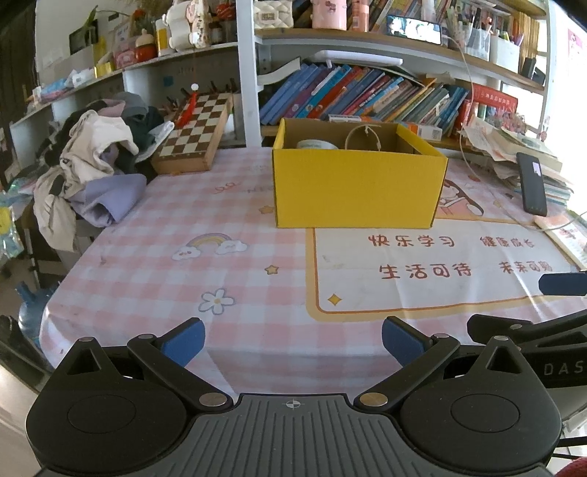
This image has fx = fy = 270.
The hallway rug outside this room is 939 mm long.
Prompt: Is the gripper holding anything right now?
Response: No, nothing

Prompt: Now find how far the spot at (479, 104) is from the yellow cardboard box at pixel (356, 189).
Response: approx. 749mm

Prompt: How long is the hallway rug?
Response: 939 mm

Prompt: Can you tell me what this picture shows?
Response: A black gripper with blue pads faces a desk with a pink checked cover, where a yellow box sits in front of a row of books, with a chessboard and a pile of clothes to the left.

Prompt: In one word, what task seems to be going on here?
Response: Unclear

